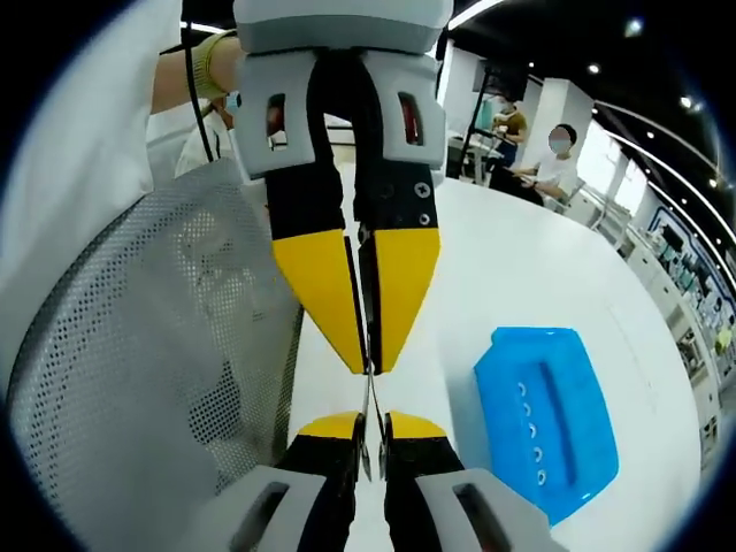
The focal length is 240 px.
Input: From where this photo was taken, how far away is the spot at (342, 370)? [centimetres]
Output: 19.2 cm
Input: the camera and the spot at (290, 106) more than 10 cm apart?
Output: Nope
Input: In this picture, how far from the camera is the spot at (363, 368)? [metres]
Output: 0.074 m
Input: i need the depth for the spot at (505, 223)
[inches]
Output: 18.3 in
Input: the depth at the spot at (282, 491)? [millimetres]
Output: 45 mm
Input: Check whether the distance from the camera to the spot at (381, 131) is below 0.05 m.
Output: Nope
